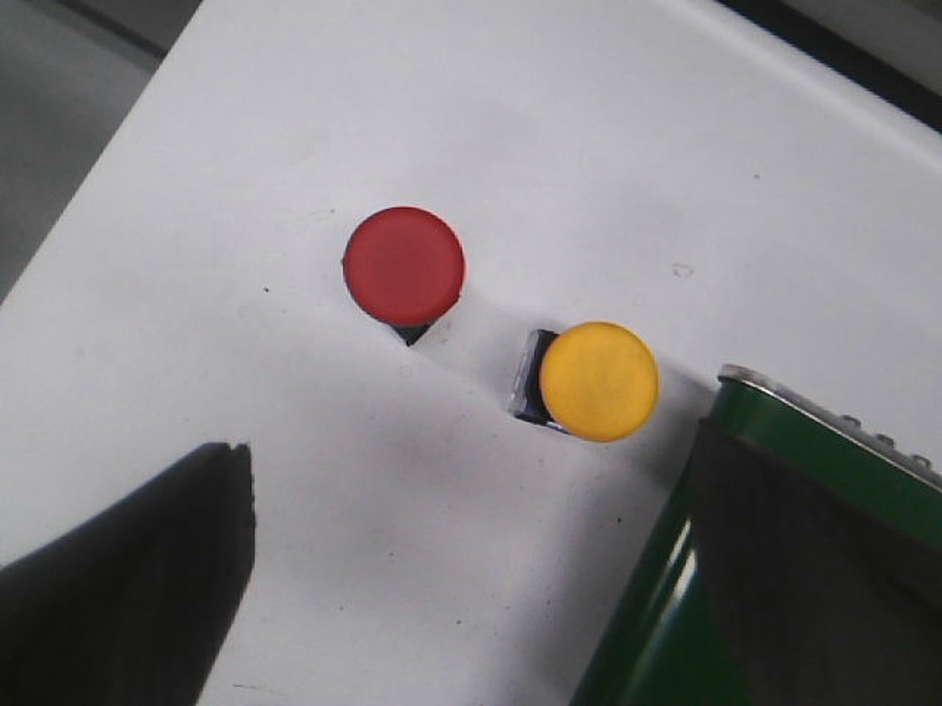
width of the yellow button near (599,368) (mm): 38
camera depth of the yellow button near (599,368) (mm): 231
